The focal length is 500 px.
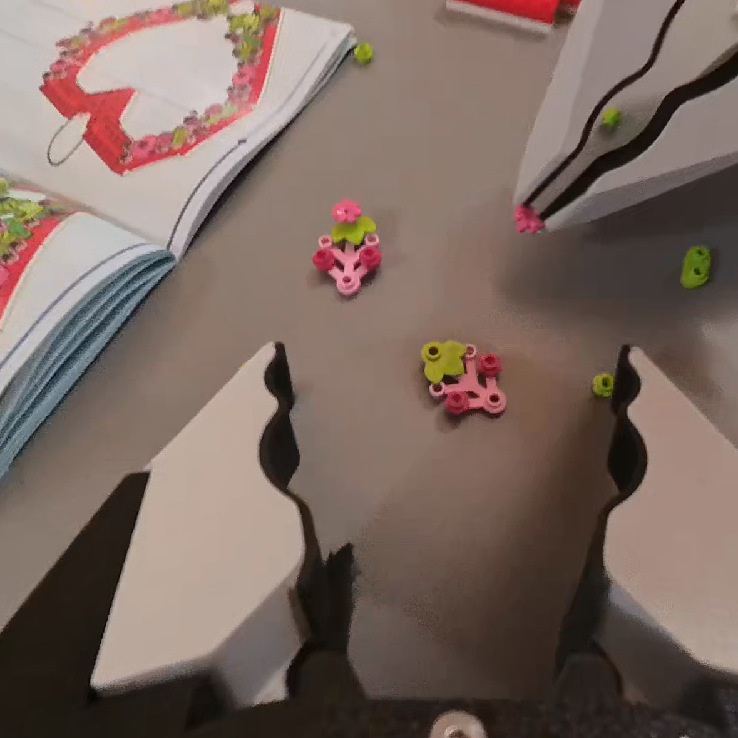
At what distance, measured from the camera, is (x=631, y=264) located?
0.542 ft

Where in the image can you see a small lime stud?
[602,384]

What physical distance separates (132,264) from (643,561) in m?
0.17

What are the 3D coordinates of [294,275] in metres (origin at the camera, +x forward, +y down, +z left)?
(0.185, -0.032, 0.024)

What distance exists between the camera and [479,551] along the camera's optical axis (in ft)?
0.45

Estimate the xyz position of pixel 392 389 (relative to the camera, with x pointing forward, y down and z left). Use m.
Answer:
(0.162, 0.007, -0.009)

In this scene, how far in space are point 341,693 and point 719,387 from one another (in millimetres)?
147

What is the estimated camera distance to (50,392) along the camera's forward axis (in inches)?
6.87

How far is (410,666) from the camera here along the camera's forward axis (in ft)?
0.43

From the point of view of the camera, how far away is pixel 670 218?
0.17 metres

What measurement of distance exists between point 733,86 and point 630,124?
0.287 ft

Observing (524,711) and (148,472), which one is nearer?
(524,711)

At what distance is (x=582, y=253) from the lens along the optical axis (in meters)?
0.17

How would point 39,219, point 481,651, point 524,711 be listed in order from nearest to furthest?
point 524,711 → point 481,651 → point 39,219

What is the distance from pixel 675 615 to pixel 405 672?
91mm

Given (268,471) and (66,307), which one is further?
(66,307)

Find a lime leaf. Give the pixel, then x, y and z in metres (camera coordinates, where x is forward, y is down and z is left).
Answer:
(443, 363), at (0.155, -0.001, -0.024)

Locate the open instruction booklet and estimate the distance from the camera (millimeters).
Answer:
[66,156], 213 millimeters

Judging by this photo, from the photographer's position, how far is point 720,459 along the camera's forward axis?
80 mm

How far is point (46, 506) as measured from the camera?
166 mm

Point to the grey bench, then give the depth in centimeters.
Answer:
(437, 129), 20.3 centimeters
